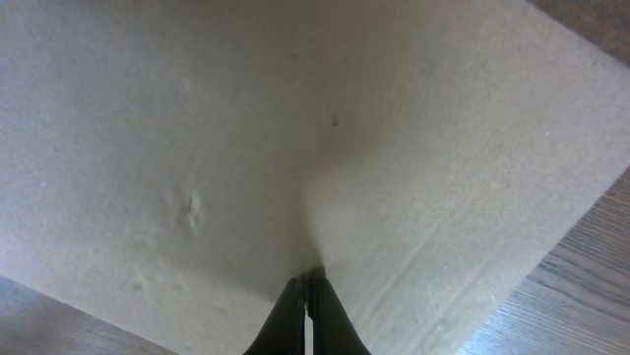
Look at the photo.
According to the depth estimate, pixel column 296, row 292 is 8 cm from the camera.
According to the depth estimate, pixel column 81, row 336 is 24 cm from the camera.
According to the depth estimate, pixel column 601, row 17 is 16 cm from the camera.
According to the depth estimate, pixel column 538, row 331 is 21 cm from the camera.
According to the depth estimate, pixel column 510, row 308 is 21 cm from the camera.
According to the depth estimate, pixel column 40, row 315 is 24 cm from the camera.
